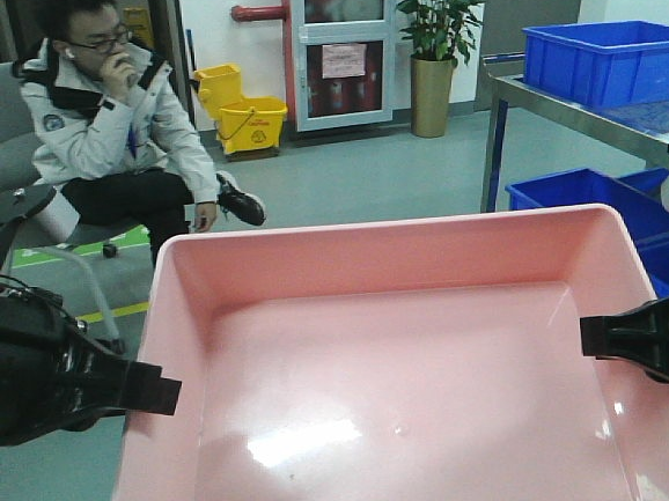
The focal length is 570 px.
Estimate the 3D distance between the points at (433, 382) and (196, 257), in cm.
20.1
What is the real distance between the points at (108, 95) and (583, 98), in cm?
137.3
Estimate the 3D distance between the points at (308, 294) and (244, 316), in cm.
5.6
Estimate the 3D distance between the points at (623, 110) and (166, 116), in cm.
141.9
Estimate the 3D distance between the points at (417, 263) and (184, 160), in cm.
159.9
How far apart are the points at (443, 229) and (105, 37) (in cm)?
149.9
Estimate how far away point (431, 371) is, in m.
0.44
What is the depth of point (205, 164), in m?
1.88
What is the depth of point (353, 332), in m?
0.46
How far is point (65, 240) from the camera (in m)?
0.29
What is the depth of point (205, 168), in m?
1.86
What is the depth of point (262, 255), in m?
0.42
